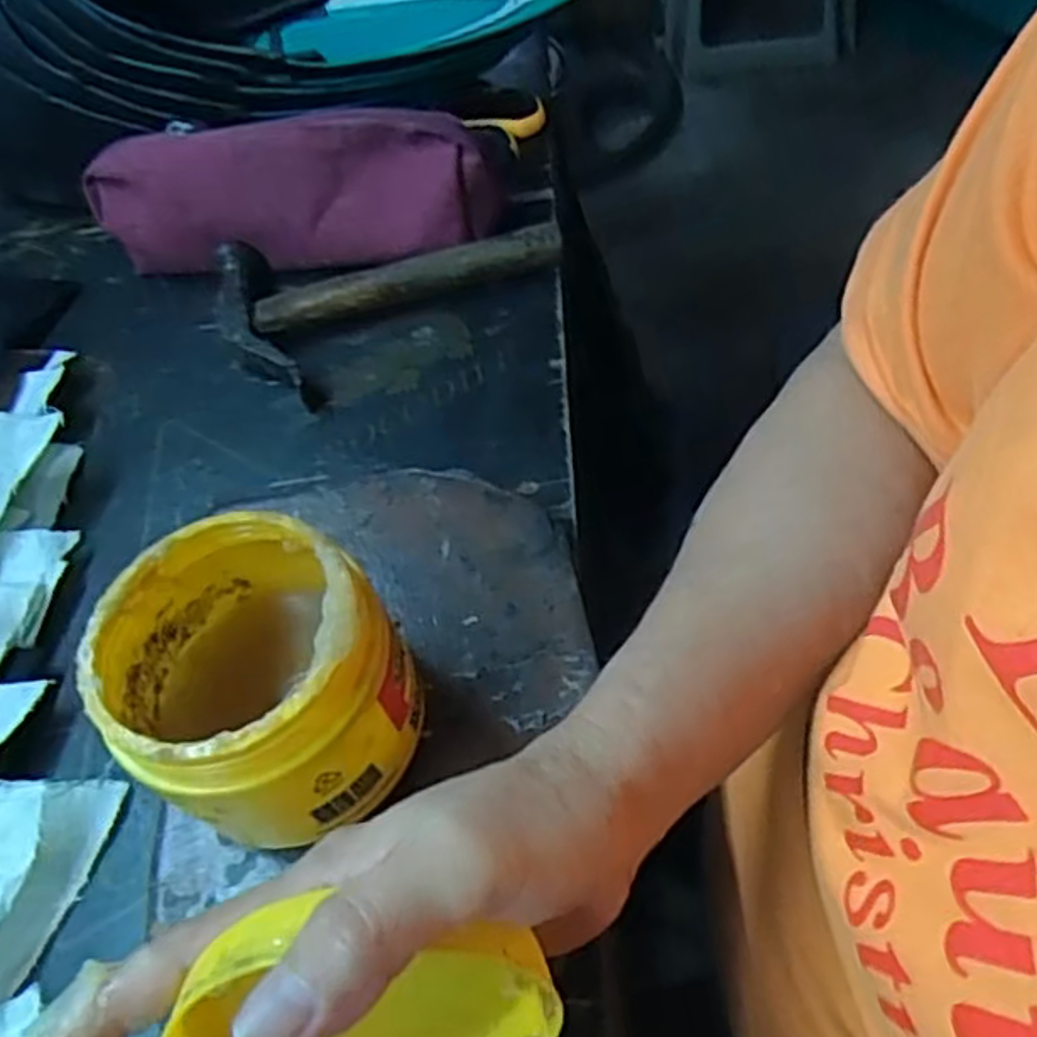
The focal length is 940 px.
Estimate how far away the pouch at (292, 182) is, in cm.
51.0
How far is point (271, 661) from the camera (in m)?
0.284
